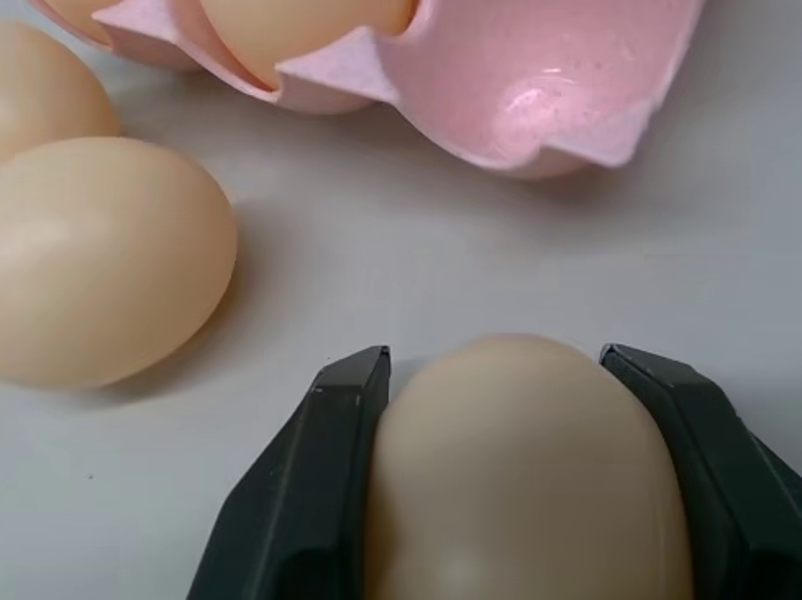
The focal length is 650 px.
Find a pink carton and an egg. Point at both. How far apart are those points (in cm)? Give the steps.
Pink carton: at (535, 63), depth: about 11.4 cm
Egg: at (76, 266), depth: about 9.3 cm
Offset in the image plane: about 8.0 cm
Depth offset = 11.4 - 9.3 = 2.1 cm
Distance = sqrt(offset in the image plane^2 + depth offset^2) = sqrt(8.0^2 + 2.1^2) = 8.3 cm
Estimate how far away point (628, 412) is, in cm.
7.7
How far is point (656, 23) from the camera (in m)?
0.10
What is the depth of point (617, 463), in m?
0.07
